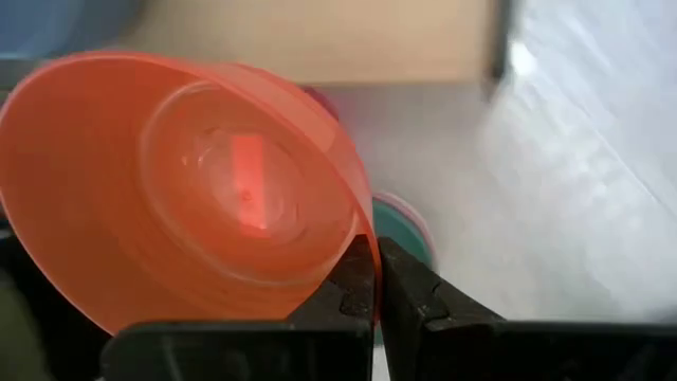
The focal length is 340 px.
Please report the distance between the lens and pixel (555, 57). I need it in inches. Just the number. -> 12.2
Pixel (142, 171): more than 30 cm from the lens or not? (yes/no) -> no
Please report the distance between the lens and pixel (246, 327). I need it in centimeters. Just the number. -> 3.4
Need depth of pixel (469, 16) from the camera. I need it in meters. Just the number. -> 0.199
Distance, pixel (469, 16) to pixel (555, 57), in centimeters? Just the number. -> 16.5
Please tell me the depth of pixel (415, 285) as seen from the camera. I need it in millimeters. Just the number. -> 71
